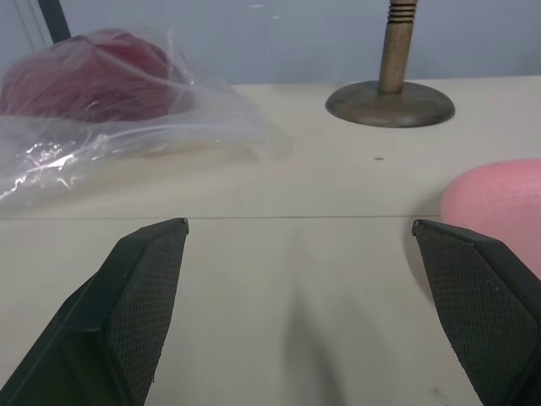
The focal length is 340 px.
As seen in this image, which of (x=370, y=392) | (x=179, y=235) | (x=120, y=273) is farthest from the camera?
(x=370, y=392)

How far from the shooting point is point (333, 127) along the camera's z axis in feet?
1.28

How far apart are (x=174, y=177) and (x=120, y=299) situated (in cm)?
25.3

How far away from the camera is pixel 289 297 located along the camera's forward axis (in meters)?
0.18

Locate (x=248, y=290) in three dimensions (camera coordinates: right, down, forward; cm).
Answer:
(-1.2, 4.9, 18.7)

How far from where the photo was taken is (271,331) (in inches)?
6.45

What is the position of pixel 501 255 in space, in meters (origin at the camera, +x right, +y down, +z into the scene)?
(0.049, 0.011, 0.070)

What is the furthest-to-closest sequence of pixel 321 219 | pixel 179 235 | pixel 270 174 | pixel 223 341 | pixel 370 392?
1. pixel 270 174
2. pixel 321 219
3. pixel 223 341
4. pixel 370 392
5. pixel 179 235

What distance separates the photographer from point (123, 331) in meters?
0.06

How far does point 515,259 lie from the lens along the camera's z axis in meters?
0.07

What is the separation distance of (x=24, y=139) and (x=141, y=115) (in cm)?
10.3

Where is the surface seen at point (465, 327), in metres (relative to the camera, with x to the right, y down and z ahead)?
(0.045, 0.029, 0.076)

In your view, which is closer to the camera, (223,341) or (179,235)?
(179,235)

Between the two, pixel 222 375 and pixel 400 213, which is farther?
pixel 400 213

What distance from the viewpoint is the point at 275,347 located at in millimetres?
157

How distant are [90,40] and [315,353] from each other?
14.18 inches

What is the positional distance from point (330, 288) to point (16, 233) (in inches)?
9.14

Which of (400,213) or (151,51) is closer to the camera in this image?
(400,213)

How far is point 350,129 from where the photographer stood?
1.254ft

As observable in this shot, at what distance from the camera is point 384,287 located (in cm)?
18.3

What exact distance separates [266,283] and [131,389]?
13.0 cm

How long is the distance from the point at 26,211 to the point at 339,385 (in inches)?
10.71

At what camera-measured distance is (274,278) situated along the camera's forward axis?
19.4 cm
